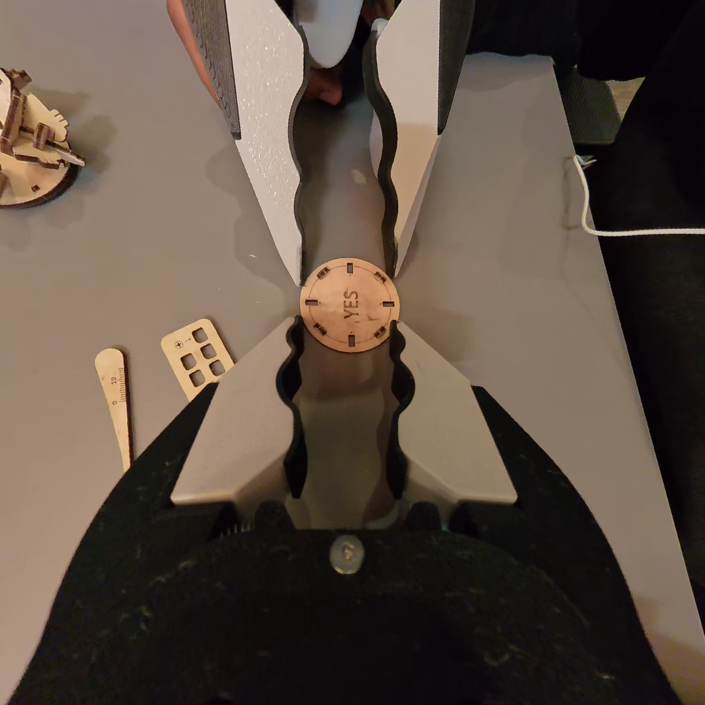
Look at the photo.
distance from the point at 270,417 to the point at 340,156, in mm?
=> My estimate is 170 mm.
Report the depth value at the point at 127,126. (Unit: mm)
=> That's 167 mm.
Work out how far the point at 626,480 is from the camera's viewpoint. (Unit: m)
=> The camera is 0.155 m from the point at 626,480.
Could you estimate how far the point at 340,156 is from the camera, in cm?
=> Its depth is about 18.0 cm.
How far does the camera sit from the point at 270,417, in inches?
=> The depth is 3.2 in.
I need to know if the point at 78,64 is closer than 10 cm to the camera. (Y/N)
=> N
